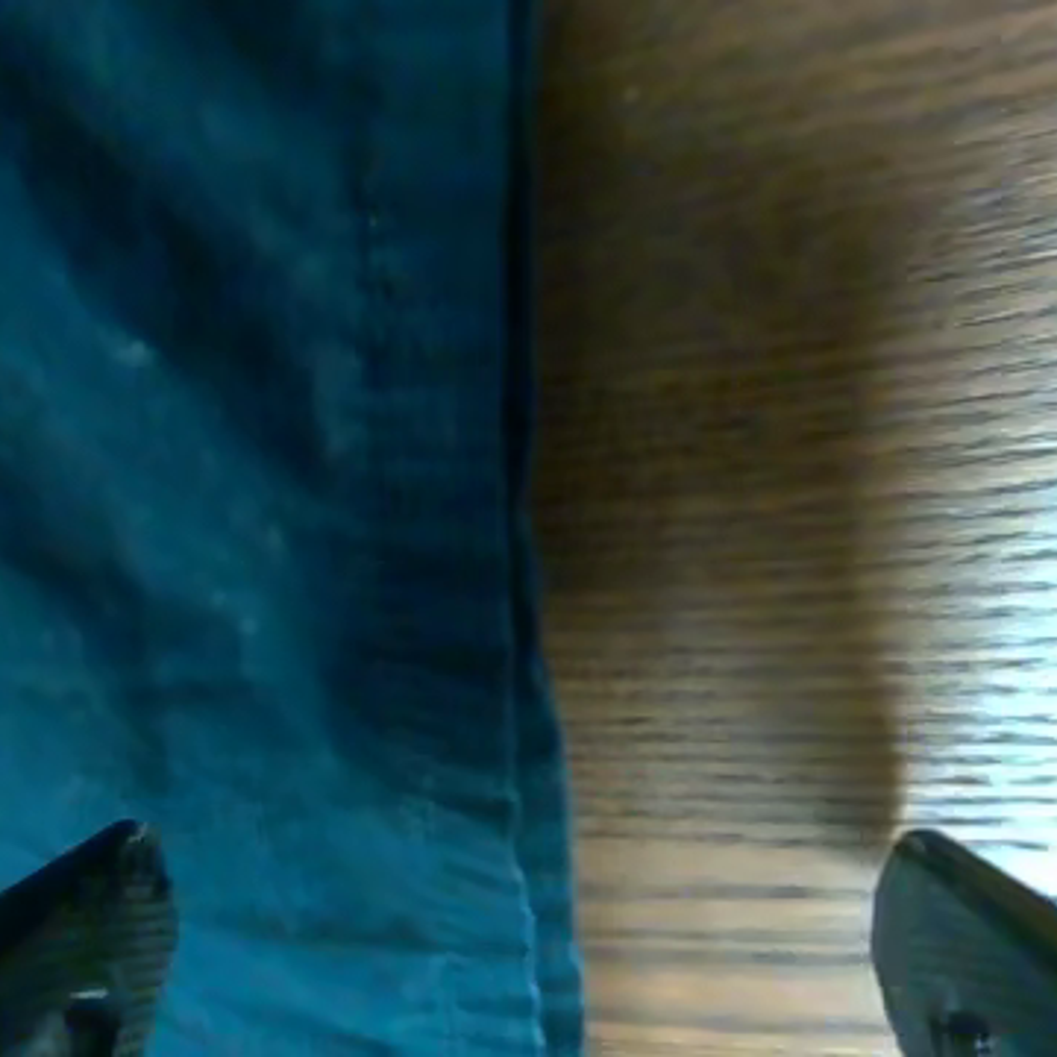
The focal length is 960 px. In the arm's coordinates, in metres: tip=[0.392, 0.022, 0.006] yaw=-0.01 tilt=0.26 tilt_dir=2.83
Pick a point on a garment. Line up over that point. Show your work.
Garment: at (33, 441)
Where the gripper would land: (542, 818)
Error right in the picture ≈ -0.054 m
Error up in the picture ≈ 0.039 m
Picture right, in the arm's axes = (cos(yaw), sin(yaw)) = (cos(-0.01), sin(-0.01)) = (1.000, -0.010)
Picture up, in the arm's axes = (-sin(yaw), cos(yaw)) = (0.010, 1.000)
Move = error right × picture right + error up × picture up = -0.054 × (1.000, -0.010) + 0.039 × (0.010, 1.000) = (-0.054, 0.040) m
Target = tip + move = (0.392, 0.022) + (-0.054, 0.040) = (0.338, 0.062) m
Length of the move = √((-0.054)² + 0.040²) = 0.067 m
Lined up before the move (within 0.02 m)? 0.067 ≥ 0.02, so no
